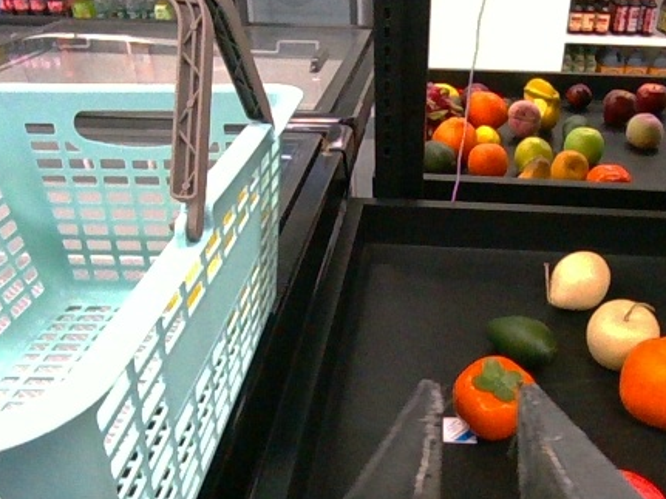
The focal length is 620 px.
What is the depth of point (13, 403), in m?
0.450
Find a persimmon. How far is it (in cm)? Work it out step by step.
Location: (489, 416)
Edge pixels: (475, 433), (503, 358)
Size in pixels = sqrt((503 - 475)^2 + (433 - 358)^2) = 80 px
Actual size: about 8.3 cm
Depth = focal length * actual size / size in pixels = 620 * 8.3 / 80 = 64.3 cm
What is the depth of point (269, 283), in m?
0.510
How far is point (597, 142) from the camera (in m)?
1.277
